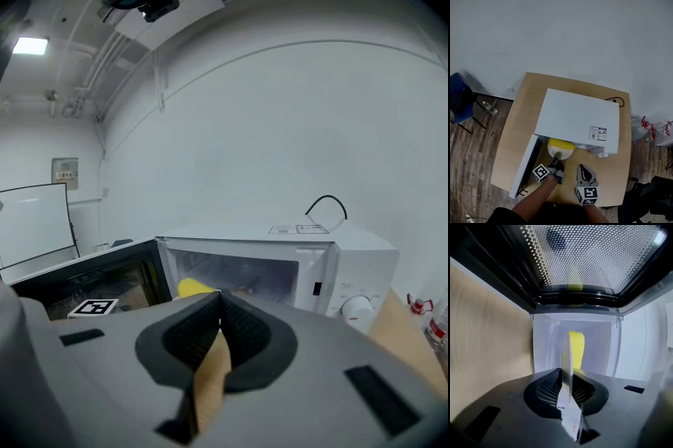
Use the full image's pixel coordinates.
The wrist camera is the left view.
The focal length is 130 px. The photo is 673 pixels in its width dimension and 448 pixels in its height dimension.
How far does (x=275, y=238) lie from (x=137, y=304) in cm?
31.5

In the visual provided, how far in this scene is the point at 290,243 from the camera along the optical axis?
0.158 m

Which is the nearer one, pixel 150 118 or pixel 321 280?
pixel 321 280

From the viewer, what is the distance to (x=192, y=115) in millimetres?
763

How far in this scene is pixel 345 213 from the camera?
0.290 m

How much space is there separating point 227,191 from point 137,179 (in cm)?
103.0

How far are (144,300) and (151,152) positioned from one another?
1194 mm

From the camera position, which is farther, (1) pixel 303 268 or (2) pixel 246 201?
(2) pixel 246 201

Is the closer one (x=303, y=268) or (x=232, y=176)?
(x=303, y=268)

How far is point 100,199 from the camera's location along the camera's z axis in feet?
5.339

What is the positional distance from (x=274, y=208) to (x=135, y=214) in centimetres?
135.1

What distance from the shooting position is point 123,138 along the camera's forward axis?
3.992 feet

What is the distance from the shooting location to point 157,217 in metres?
1.095

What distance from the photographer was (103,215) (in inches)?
65.66

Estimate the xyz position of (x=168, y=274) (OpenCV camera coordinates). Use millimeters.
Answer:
(-133, 123, 291)

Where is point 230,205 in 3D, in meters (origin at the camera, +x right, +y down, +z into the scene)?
(0.038, -0.105, 0.762)

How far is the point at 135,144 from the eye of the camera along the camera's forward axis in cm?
110.9
